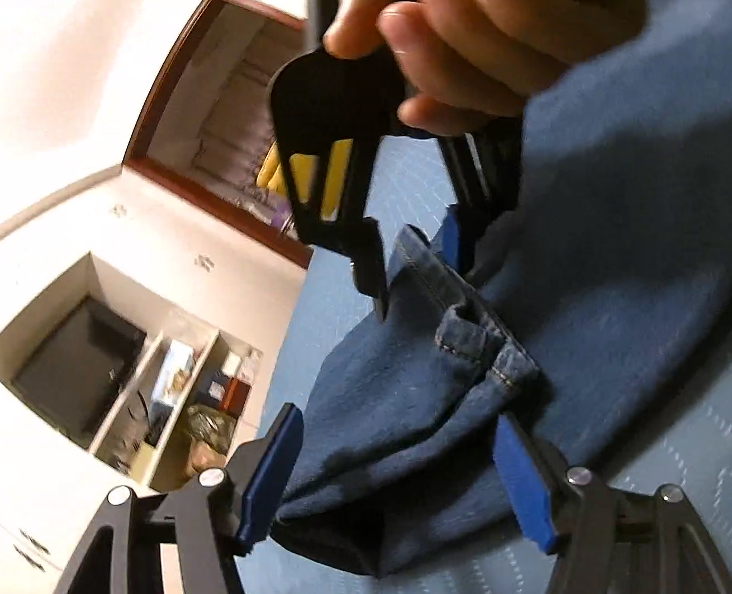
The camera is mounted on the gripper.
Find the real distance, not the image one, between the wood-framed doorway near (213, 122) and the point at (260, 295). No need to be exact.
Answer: 8 ft.
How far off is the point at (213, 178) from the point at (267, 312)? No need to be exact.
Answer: 8 ft.
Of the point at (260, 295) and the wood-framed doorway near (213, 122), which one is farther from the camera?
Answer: The wood-framed doorway near (213, 122).
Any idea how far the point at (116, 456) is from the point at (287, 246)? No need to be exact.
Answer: 6 ft.
